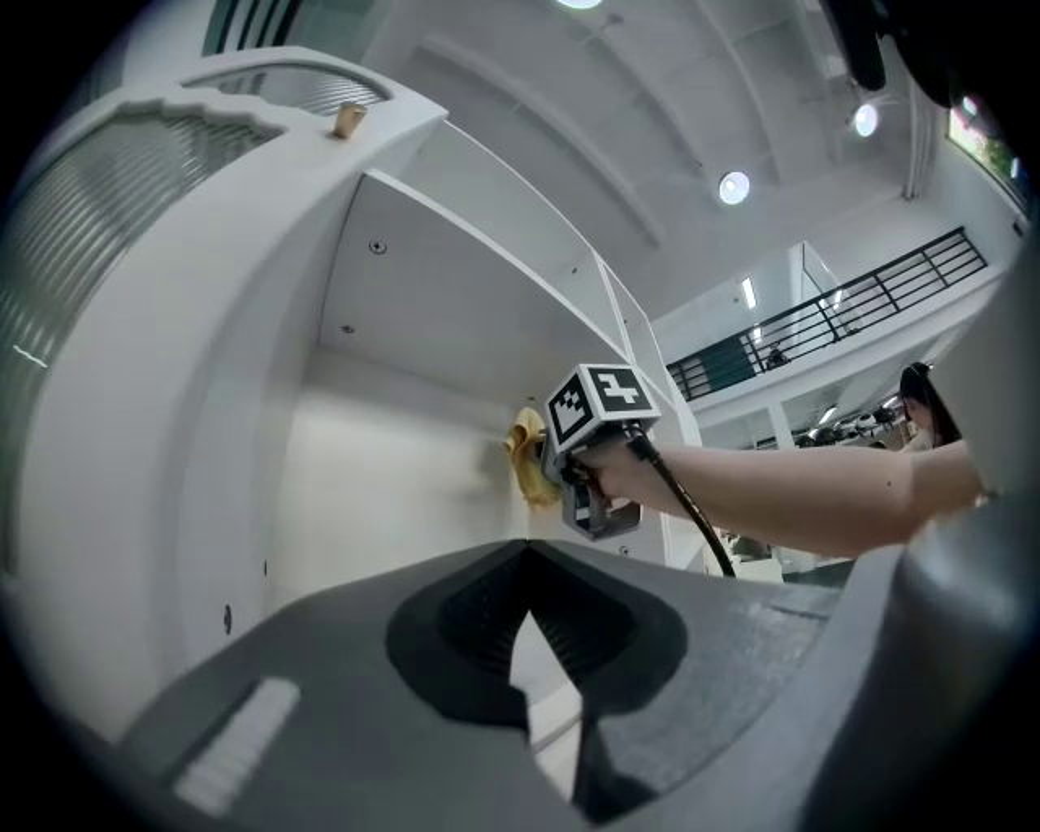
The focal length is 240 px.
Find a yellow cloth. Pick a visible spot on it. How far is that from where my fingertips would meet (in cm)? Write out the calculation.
Where the fingertips would meet: at (540, 531), depth ~ 11.0 cm
Yellow cloth: at (540, 493), depth ~ 34.4 cm
Ahead = object depth - fingertip depth = 34.4 - 11.0 = 23.4 cm
Right of the fingertips ~ 1.5 cm
Down from the fingertips ~ 5.3 cm
Distance = sqrt(ahead**2 + right**2 + down**2) = sqrt(23.4**2 + 1.5**2 + 5.3**2) = 24.0 cm
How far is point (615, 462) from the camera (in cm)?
21.3
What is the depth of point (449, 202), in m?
0.351
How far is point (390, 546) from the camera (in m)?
0.269
